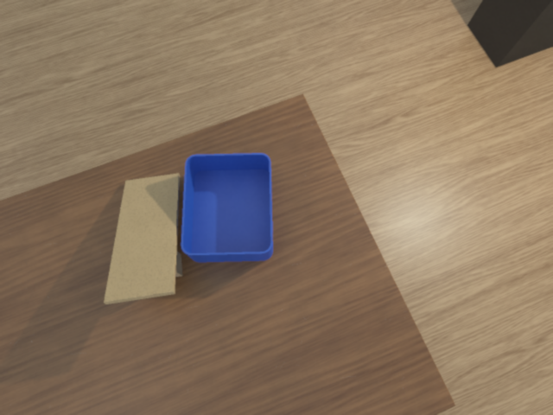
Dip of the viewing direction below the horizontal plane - 72°
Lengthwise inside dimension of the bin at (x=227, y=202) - 16.8 centimeters
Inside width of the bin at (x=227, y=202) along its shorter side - 14.0 centimeters
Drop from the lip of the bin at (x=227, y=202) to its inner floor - 6.4 centimeters
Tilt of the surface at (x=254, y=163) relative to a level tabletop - 90°
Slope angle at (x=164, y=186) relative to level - 24°
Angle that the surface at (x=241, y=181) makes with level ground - 0°
